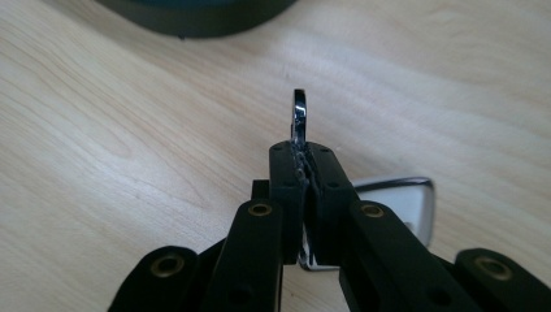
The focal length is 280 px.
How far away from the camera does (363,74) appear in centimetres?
15.0

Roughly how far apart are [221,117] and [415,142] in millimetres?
103

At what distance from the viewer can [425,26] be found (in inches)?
5.96

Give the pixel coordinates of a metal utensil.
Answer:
(299,113)

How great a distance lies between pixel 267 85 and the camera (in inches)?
5.89

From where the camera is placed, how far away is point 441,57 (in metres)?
0.15

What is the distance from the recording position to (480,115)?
0.15m

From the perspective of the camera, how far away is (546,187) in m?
0.15

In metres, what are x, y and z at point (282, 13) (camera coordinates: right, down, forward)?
(0.005, -0.077, 0.151)

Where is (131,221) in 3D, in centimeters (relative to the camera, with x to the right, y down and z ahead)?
(-7.4, 3.4, 14.6)

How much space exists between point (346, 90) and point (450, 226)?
89mm

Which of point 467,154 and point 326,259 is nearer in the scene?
point 326,259

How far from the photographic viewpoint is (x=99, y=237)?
0.15 meters

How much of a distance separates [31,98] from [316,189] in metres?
0.16

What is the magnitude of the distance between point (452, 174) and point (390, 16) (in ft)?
0.30

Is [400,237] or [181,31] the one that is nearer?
[400,237]

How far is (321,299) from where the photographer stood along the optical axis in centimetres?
14.3
